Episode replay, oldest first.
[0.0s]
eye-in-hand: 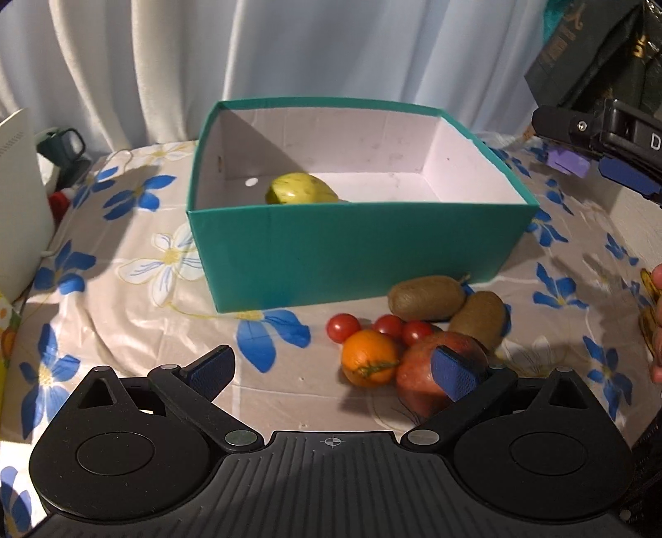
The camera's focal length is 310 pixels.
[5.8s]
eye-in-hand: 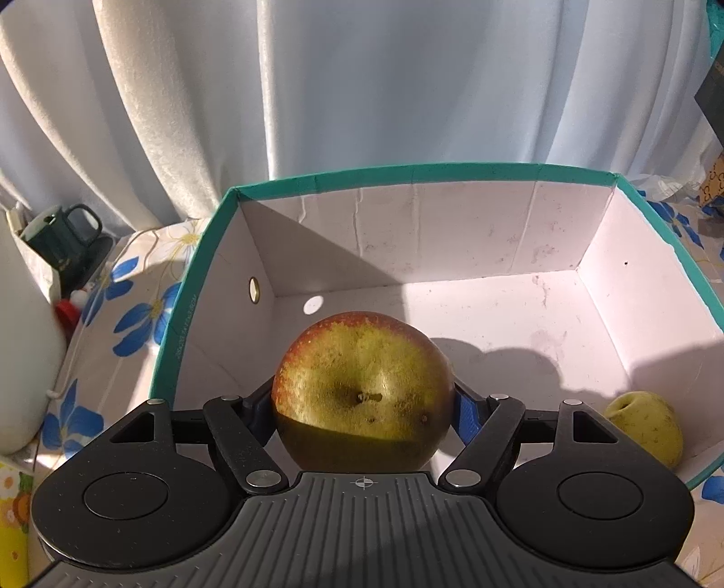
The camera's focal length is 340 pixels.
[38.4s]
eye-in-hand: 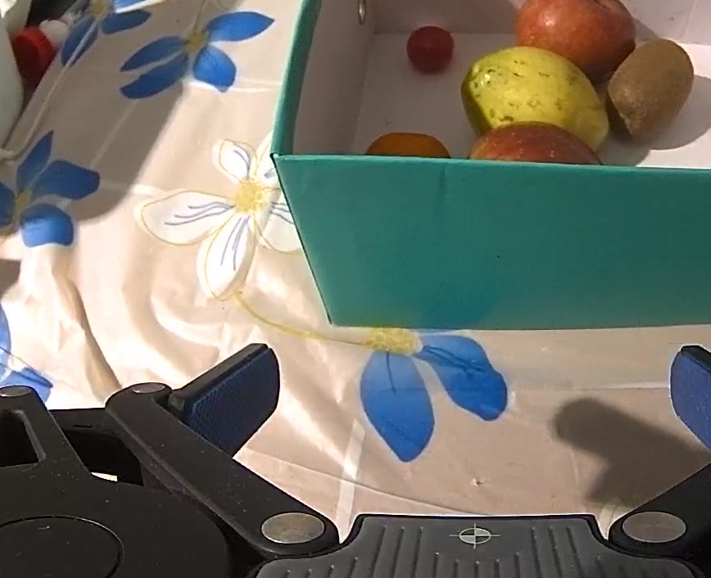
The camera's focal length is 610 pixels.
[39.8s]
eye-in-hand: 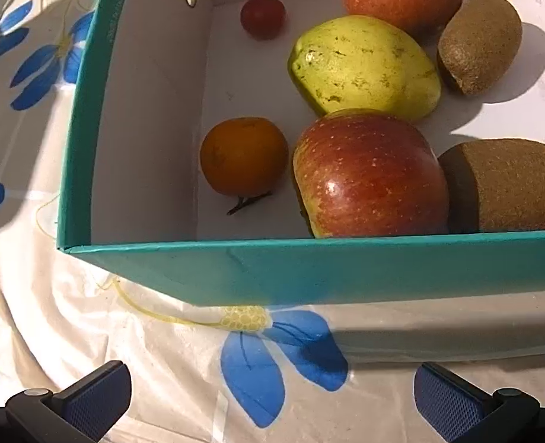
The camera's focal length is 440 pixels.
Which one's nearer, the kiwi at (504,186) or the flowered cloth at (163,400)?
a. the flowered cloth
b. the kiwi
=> b
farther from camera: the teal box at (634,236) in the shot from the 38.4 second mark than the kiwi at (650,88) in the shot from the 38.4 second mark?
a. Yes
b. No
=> b
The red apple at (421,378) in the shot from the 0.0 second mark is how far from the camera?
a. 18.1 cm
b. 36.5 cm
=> a
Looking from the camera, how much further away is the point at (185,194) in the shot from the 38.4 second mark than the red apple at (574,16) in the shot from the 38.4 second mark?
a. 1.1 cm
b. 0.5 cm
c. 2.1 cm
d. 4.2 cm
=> d
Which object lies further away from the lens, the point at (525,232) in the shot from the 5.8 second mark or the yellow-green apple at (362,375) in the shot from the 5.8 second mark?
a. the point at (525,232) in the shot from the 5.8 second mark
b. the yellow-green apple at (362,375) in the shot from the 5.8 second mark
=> a
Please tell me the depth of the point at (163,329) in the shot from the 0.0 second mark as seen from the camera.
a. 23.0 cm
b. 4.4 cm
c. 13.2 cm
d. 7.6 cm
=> a
